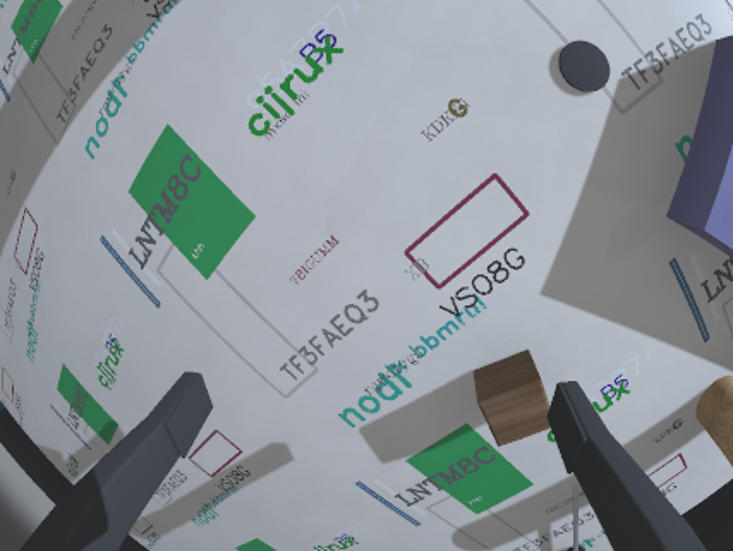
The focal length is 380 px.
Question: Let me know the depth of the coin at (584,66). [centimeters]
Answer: I'd say 11.1 cm.

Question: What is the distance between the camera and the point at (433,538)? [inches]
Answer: Its depth is about 7.9 in.

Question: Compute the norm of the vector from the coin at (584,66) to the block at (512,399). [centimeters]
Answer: 13.2 cm or so.

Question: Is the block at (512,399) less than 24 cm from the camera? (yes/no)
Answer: Yes.

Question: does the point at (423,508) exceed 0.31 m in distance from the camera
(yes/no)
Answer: No.

